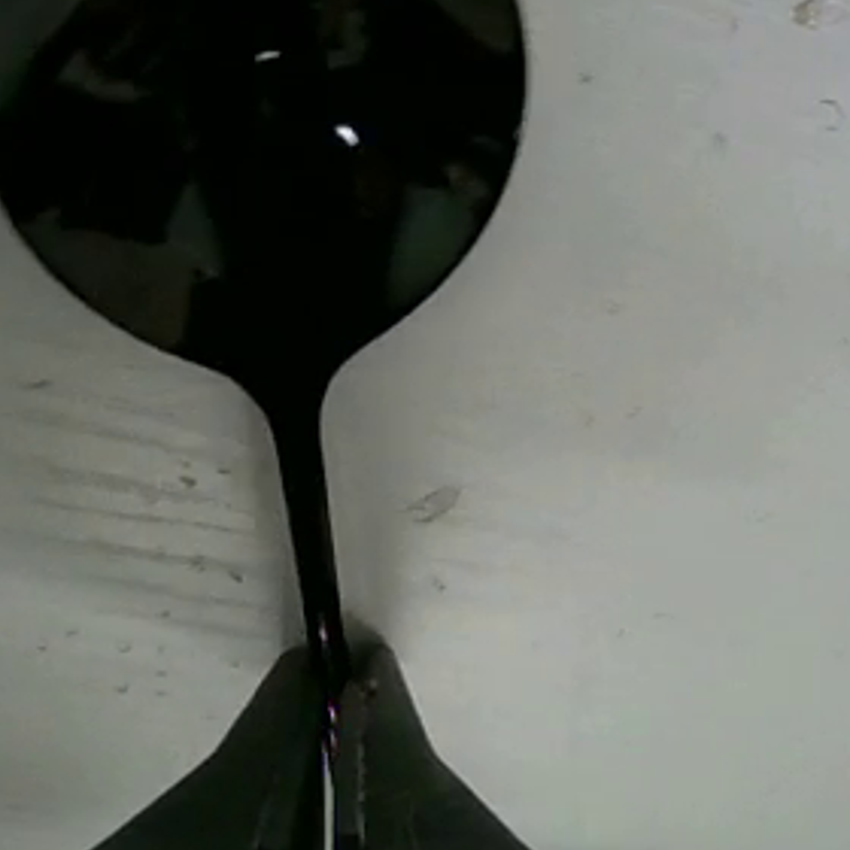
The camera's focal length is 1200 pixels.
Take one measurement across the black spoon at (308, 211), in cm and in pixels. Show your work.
True size ≈ 4.1 cm
Edge pixels: (128, 332), (522, 70)
Size in pixels = sqrt((522 - 128)^2 + (332 - 70)^2) = 473 px
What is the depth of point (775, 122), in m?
0.098
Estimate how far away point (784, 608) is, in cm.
14.5
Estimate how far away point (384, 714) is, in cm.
11.7
